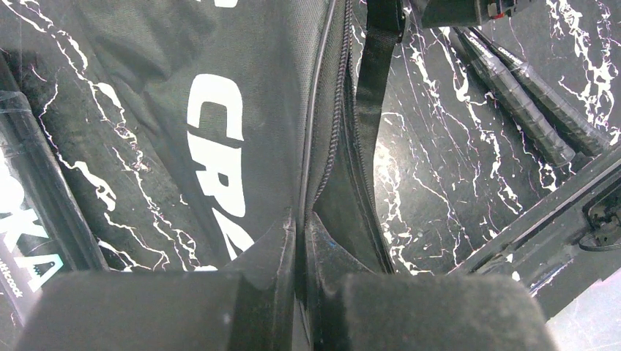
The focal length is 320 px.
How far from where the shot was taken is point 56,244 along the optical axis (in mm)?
236

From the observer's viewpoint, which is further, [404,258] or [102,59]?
[404,258]

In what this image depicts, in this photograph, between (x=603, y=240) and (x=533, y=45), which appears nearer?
(x=533, y=45)

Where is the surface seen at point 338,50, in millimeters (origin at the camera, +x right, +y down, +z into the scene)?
(11, -41, 101)

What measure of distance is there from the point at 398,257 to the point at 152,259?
0.263 m

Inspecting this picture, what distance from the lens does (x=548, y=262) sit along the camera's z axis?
421 mm

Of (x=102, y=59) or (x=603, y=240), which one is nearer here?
(x=102, y=59)

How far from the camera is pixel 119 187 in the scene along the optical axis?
29.2cm

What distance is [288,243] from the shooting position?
10.0 cm

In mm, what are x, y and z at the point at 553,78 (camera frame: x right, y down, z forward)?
(310, -125, 390)

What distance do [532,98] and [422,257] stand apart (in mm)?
238

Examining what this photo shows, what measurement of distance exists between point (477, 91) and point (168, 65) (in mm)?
331

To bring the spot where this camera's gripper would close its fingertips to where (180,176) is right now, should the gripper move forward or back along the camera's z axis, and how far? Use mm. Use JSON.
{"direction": "forward", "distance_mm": 145}

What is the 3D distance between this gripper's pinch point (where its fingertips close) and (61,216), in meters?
0.213

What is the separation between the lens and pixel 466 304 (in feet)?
0.102

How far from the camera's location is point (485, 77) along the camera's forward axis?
1.193 feet

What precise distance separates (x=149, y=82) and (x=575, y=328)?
24.21 inches

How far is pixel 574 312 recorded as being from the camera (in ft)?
1.434

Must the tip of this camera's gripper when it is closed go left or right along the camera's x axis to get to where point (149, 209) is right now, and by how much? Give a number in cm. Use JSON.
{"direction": "left", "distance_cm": 14.5}

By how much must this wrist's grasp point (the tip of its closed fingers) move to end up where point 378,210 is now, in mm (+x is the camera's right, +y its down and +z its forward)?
(85, 18, 205)

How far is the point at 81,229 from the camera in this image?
25.9cm

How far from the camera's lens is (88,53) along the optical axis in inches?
10.85

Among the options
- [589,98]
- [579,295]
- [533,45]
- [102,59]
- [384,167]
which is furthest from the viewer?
[579,295]

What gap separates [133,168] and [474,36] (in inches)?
15.23

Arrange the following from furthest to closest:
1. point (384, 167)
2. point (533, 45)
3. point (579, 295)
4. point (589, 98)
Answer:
point (579, 295) > point (589, 98) > point (533, 45) > point (384, 167)

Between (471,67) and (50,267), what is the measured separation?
44.6 cm

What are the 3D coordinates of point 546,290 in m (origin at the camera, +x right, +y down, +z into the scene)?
(0.325, 0.150, 0.421)
